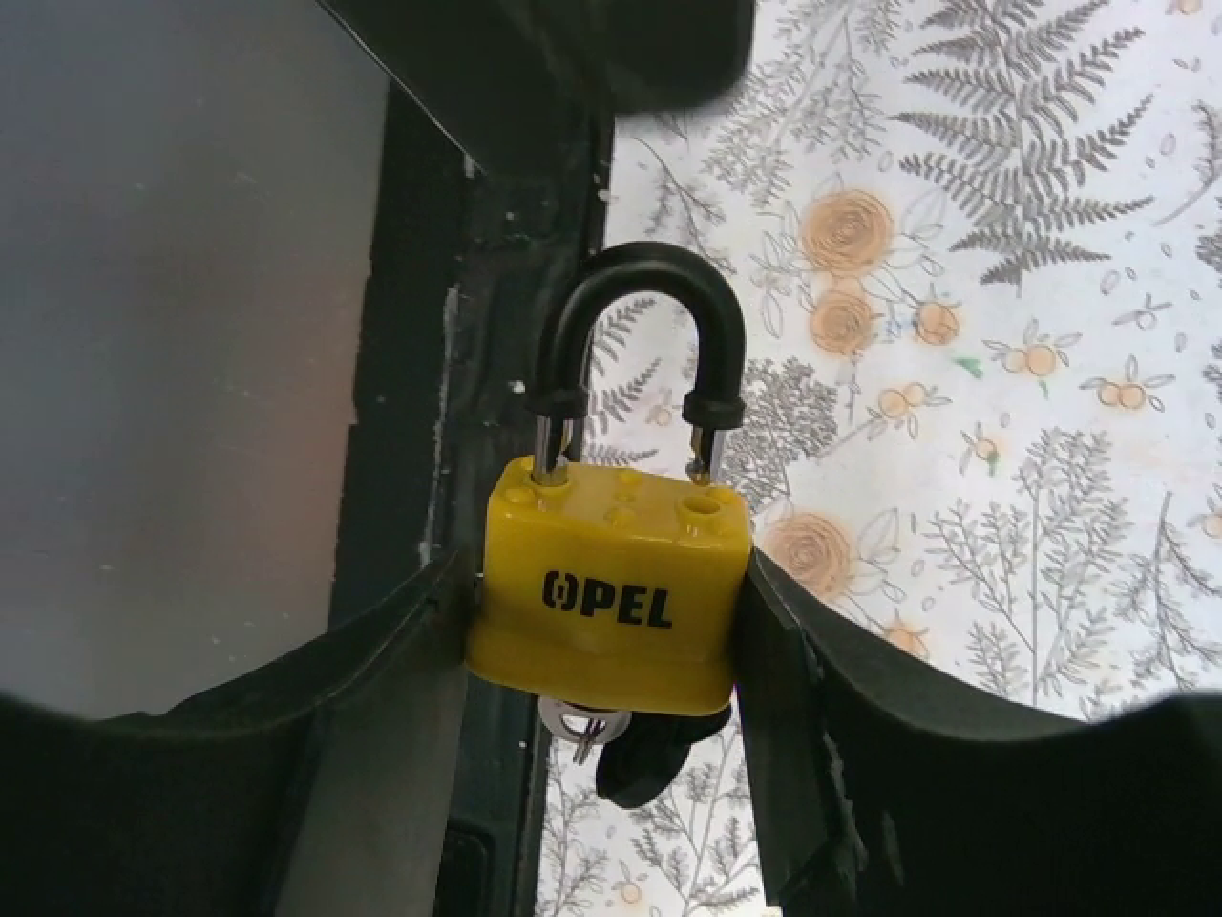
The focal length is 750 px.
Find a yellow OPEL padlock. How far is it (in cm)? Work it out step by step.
Location: (613, 564)
Edges: (589, 745), (654, 243)
Size in the image = √((654 - 589)² + (745 - 243)²) = 506 px
Actual size ≈ 8.9 cm
Depth = focal length · actual size / size in the image = 750 · 8.9 / 506 = 13.2 cm
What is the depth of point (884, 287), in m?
0.329
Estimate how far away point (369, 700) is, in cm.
8.2
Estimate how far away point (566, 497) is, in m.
0.125
